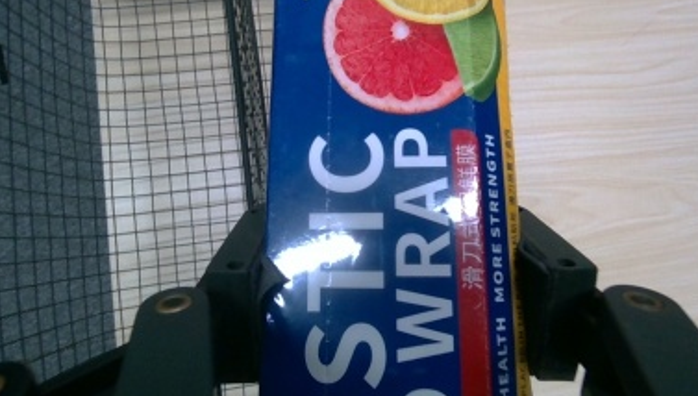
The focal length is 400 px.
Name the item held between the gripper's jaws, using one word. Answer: Box
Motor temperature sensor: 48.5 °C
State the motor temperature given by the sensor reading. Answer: The motor temperature is 48.5 °C.
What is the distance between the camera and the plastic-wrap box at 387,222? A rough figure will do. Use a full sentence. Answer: The z-distance from the camera to the plastic-wrap box at 387,222 is 8 cm.
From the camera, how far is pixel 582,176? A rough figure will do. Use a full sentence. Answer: Pixel 582,176 sits 36 cm from the camera.
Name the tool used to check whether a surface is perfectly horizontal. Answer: A spirit level
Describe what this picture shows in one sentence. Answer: A black gripper holds a blue box of plastic wrap with citrus fruit printed on it, above a pale wood-grain surface with a black wire mesh structure on the left.
